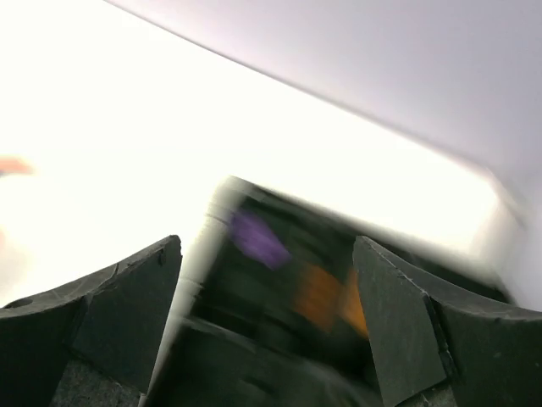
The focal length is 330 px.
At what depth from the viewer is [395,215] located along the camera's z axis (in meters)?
0.462

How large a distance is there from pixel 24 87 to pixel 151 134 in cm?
20.7

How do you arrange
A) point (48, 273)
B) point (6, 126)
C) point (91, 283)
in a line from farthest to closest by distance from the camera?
point (6, 126) → point (48, 273) → point (91, 283)

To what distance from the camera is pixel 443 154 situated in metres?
0.475

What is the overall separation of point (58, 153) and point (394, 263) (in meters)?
0.514

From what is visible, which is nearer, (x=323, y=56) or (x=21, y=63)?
(x=323, y=56)

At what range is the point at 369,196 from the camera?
0.466 m

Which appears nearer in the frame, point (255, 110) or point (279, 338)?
point (279, 338)

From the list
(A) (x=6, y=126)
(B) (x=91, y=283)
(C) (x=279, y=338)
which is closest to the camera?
(B) (x=91, y=283)

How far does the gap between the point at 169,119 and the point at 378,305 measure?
17.53 inches

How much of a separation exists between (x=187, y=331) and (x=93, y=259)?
0.570 ft

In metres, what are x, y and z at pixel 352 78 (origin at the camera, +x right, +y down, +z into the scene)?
(0.105, -0.172, 0.463)

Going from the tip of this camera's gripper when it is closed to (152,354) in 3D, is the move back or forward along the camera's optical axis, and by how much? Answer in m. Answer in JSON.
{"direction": "back", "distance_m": 0.032}

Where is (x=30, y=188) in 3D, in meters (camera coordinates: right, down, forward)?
(-0.349, -0.018, 0.463)

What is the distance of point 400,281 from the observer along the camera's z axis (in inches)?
3.60

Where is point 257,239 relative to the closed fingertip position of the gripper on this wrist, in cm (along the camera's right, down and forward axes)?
(-2.0, 3.0, 28.2)

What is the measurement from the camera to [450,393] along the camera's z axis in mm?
69

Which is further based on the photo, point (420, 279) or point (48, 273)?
point (48, 273)

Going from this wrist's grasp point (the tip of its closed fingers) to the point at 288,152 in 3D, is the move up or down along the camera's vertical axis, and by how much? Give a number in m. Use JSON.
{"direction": "up", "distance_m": 0.089}

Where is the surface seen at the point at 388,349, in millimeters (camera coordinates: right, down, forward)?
(34, 45, 101)

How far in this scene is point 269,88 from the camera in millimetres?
492

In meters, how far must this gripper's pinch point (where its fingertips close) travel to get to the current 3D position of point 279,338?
0.249

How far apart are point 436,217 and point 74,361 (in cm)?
47.2

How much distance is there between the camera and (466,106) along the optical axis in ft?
1.404

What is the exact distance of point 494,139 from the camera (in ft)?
1.428

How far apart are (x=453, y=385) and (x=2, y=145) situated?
1.985 ft

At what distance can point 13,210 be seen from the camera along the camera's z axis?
0.457 metres
